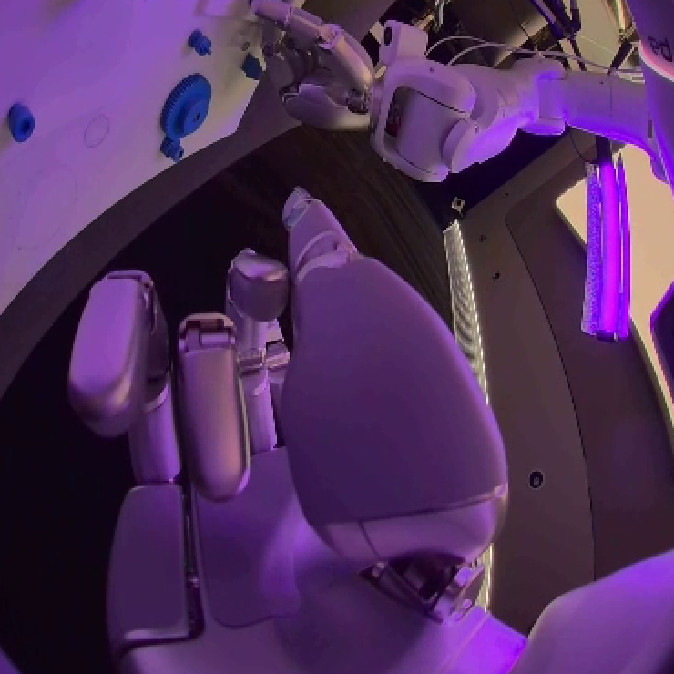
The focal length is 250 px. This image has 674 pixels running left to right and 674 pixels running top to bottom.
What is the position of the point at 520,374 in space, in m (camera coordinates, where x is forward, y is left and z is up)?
(1.367, -1.195, -0.225)

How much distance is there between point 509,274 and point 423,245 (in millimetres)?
781

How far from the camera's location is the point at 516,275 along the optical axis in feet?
5.506

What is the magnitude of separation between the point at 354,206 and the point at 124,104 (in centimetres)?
139.3

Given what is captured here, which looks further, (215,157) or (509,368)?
(509,368)

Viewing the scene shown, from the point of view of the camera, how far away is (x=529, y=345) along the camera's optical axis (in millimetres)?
1395

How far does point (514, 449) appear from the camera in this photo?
1.203m

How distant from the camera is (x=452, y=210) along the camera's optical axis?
247.8 centimetres

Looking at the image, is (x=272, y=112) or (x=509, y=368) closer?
(x=272, y=112)

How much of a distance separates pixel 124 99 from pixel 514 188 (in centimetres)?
304.6

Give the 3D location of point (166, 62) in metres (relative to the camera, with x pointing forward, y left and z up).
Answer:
(0.112, 0.133, 0.170)

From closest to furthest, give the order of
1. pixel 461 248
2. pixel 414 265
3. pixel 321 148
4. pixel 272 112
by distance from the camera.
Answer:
1. pixel 272 112
2. pixel 321 148
3. pixel 414 265
4. pixel 461 248

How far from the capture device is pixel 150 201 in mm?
247

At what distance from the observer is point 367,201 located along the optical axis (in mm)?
1525

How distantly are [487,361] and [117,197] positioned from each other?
1940 millimetres

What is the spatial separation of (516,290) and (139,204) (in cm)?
218.0

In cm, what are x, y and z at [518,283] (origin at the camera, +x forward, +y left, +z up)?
(164.0, -144.5, 29.7)

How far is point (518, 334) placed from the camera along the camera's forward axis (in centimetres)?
148.6

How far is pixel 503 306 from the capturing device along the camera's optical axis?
1.663 m

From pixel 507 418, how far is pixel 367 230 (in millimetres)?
1281

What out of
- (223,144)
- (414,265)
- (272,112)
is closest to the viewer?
(223,144)

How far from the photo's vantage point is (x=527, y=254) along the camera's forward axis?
5.457 ft

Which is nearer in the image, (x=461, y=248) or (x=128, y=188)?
(x=128, y=188)
